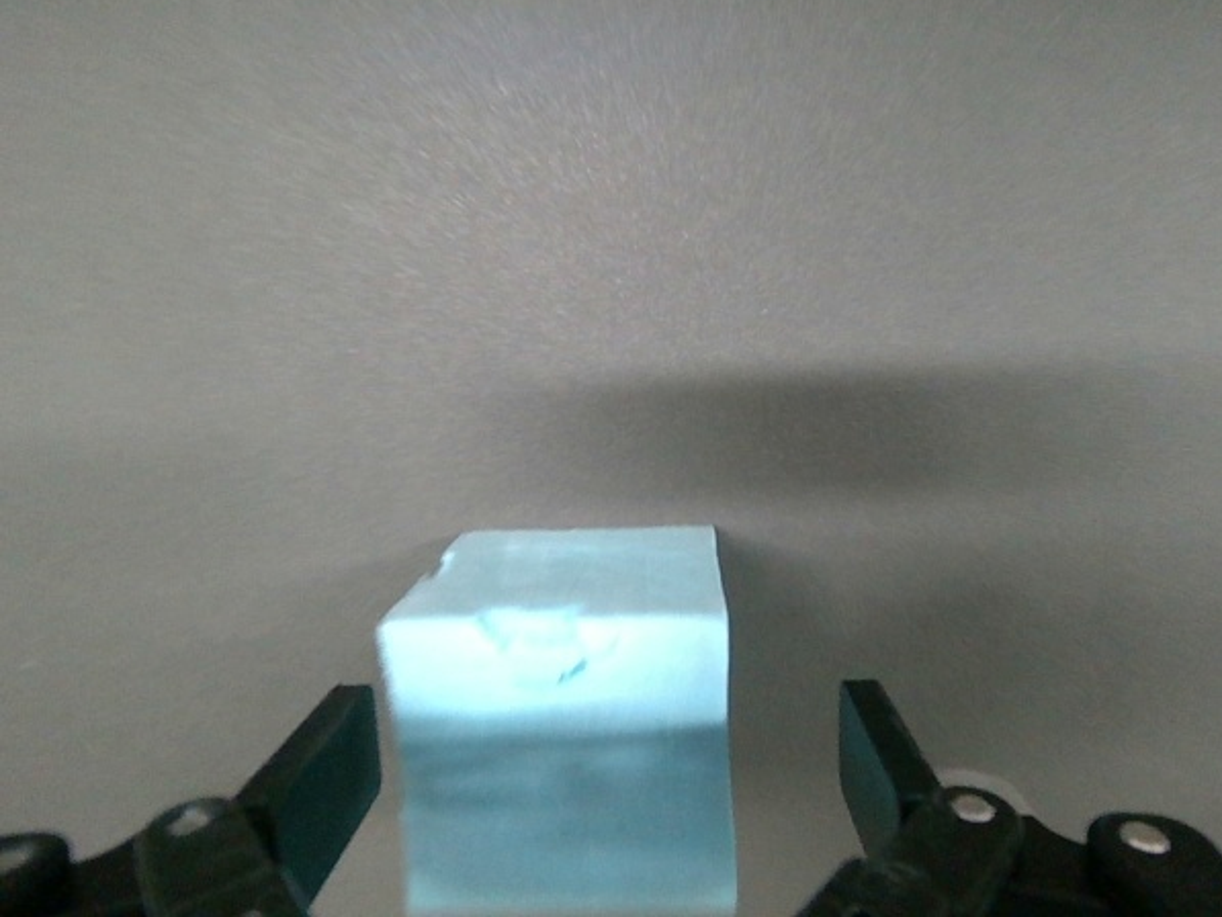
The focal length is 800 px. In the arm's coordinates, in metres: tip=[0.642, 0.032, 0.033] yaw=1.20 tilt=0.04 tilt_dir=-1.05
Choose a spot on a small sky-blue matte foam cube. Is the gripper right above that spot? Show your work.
Small sky-blue matte foam cube: pixel (563, 721)
Going straight down, the gripper lands at: (611, 734)
Error right in the picture ≈ -0.005 m
Error up in the picture ≈ 0.018 m
Picture right, in the arm's axes = (cos(yaw), sin(yaw)) = (cos(1.20), sin(1.20)) = (0.362, 0.932)
Picture up, in the arm's axes = (-sin(yaw), cos(yaw)) = (-0.932, 0.362)
Move = error right × picture right + error up × picture up = -0.005 × (0.362, 0.932) + 0.018 × (-0.932, 0.362) = (-0.019, 0.002) m
Goal = tip + move = (0.642, 0.032) + (-0.019, 0.002) = (0.623, 0.034) m
Distance to move = √((-0.019)² + 0.002²) = 0.019 m
Lined up (within 0.02 m)? 0.019 < 0.02, so yes
